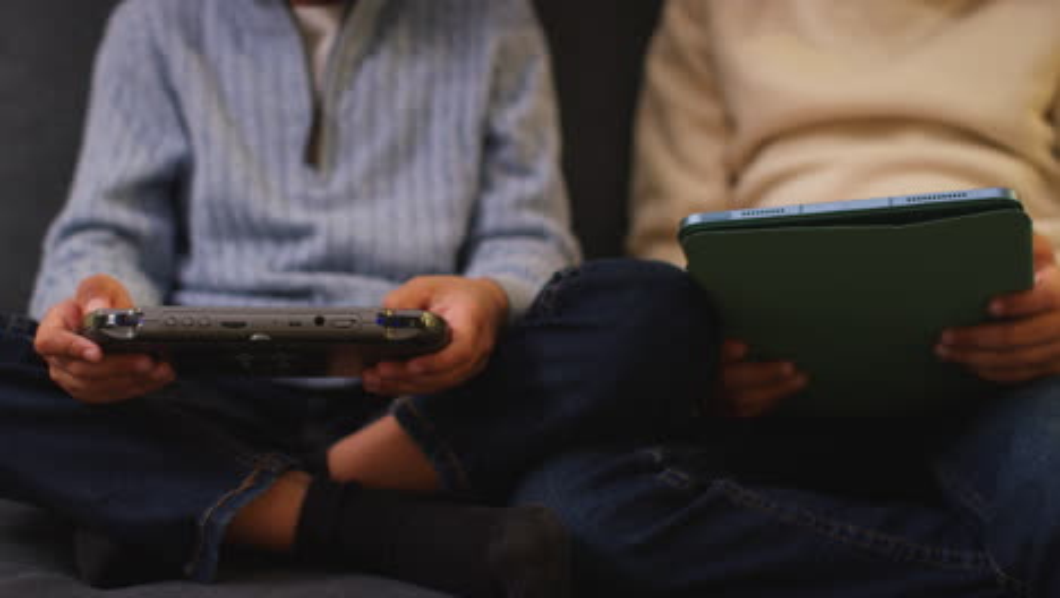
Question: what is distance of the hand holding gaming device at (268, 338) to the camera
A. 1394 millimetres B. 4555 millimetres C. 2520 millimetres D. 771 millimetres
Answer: D. 771 millimetres

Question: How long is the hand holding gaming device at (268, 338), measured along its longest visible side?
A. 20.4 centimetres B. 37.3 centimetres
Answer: A. 20.4 centimetres

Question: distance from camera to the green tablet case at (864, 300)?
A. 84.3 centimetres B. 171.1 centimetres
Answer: A. 84.3 centimetres

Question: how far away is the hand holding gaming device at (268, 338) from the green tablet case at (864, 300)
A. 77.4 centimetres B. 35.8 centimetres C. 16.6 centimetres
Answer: B. 35.8 centimetres

